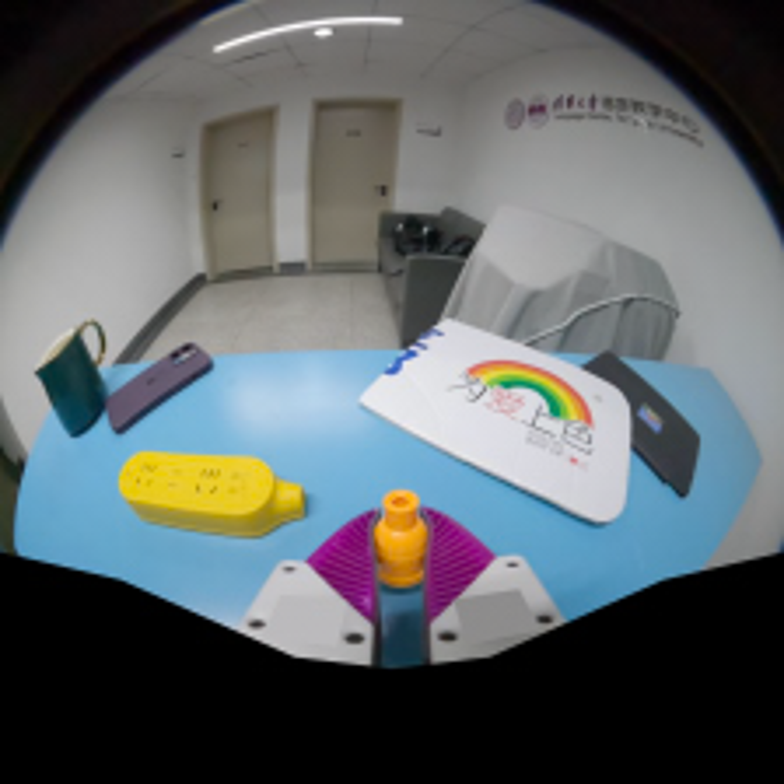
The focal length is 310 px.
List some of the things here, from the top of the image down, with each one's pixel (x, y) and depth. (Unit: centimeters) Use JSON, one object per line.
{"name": "beige door", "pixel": [355, 145], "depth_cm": 241.9}
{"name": "beige door", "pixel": [239, 152], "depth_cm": 221.5}
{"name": "black bag", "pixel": [414, 236], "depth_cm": 225.6}
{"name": "black bag", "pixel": [463, 243], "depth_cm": 187.5}
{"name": "gray sofa", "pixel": [421, 285], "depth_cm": 153.3}
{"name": "gray fabric cover", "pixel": [484, 295], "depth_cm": 80.8}
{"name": "purple smartphone", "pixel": [187, 362], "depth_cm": 32.3}
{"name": "white rainbow board", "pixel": [526, 418], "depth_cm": 29.0}
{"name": "yellow power strip", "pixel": [229, 495], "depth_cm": 18.1}

